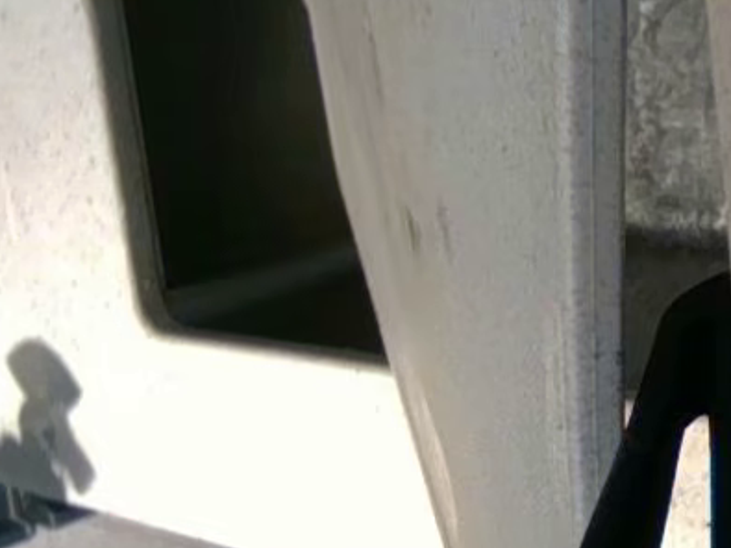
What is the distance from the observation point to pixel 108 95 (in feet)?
1.907

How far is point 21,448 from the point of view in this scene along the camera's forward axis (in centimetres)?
69.8

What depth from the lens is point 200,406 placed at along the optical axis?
0.575m

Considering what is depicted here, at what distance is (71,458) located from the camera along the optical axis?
26.12 inches

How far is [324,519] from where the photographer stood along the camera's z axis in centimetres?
52.8

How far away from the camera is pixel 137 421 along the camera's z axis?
0.613 m

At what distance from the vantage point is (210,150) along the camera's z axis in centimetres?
61.5

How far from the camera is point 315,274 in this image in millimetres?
650
